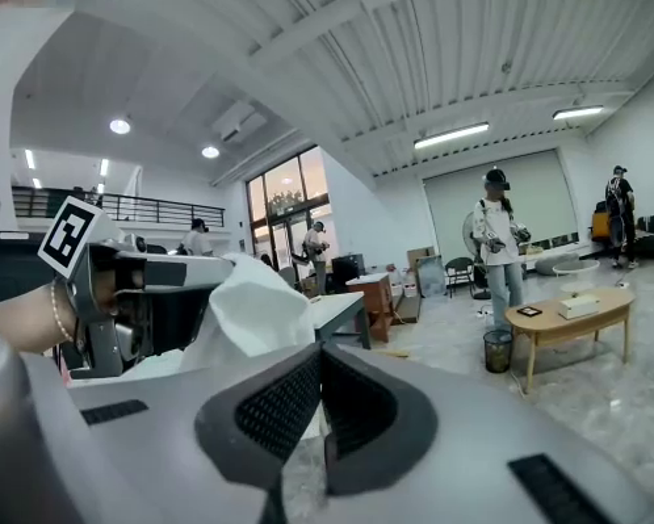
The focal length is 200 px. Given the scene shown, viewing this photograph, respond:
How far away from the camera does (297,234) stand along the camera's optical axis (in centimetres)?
603.7

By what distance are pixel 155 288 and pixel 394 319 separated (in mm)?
2910

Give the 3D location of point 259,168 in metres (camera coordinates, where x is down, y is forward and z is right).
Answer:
(-3.194, 6.182, -2.334)

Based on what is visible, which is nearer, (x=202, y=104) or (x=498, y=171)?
(x=498, y=171)

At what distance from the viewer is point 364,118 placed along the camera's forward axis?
7.545 ft

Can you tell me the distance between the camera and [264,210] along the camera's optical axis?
656.4cm

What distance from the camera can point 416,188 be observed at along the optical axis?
4099 mm

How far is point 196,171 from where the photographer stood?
228.47 inches

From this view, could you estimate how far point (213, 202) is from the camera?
654.7 cm

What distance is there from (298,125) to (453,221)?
3702 mm

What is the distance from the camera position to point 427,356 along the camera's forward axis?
1678 mm

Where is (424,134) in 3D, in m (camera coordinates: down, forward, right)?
(-2.140, 2.788, 1.679)

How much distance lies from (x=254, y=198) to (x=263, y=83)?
5959 millimetres

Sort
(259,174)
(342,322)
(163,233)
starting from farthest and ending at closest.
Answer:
(259,174) > (163,233) > (342,322)

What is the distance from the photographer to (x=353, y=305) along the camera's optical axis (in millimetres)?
1315

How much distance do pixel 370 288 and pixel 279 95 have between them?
2.224m

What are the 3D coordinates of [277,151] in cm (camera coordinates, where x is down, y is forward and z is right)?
(-346.5, 559.7, -155.4)

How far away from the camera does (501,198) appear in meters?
1.451

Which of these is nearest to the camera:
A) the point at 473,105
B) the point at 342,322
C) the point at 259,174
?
the point at 342,322

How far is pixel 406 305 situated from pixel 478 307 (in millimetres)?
1137

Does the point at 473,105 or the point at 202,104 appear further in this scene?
the point at 202,104

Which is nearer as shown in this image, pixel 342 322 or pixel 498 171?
pixel 342 322

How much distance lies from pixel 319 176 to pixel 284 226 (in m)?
1.940
